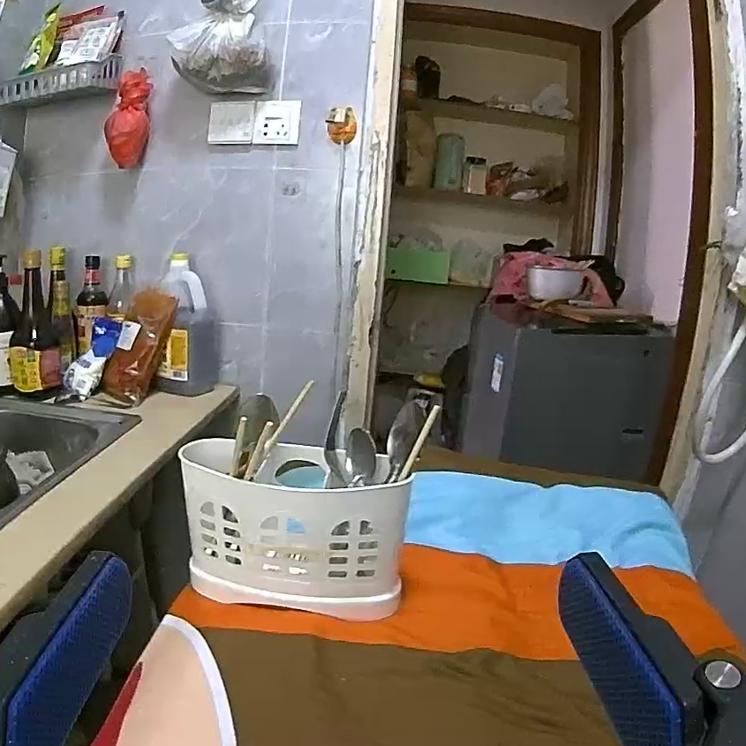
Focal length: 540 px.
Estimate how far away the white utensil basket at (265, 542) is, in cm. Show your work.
True span ≈ 17.7 cm
Opposite edges: (187, 517), (402, 541)
Apparent span = √((402 − 187)² + (541 − 517)²) = 216 px
Distance = focal length × true span / apparent span = 540 × 17.7 / 216 = 44.2 cm
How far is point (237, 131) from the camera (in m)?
0.894
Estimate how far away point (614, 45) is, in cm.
163.9
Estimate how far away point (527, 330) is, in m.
1.291
